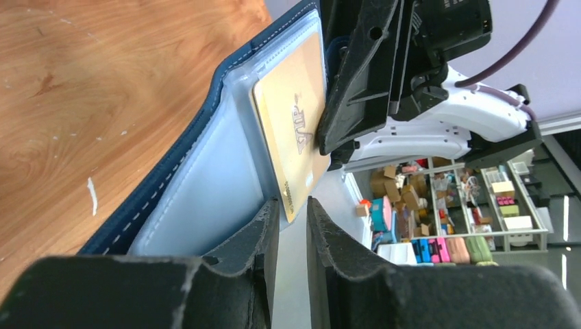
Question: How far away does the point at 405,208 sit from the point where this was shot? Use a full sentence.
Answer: The z-distance from the camera to the point at 405,208 is 430.1 cm.

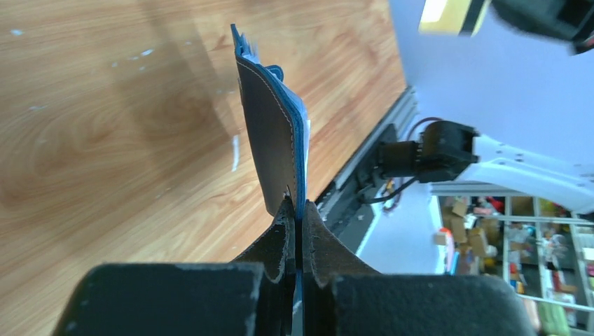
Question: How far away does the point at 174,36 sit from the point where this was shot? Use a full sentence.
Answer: The z-distance from the camera to the point at 174,36 is 23.5 cm.

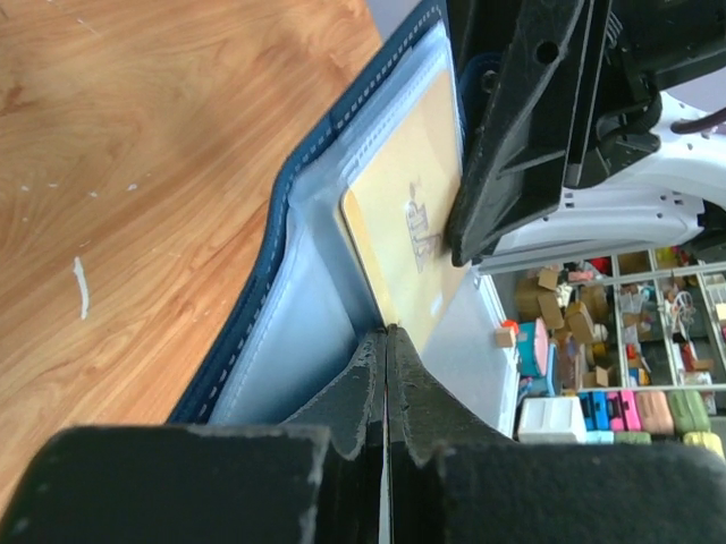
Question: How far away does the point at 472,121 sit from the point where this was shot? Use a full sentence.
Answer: The z-distance from the camera to the point at 472,121 is 18.7 cm.

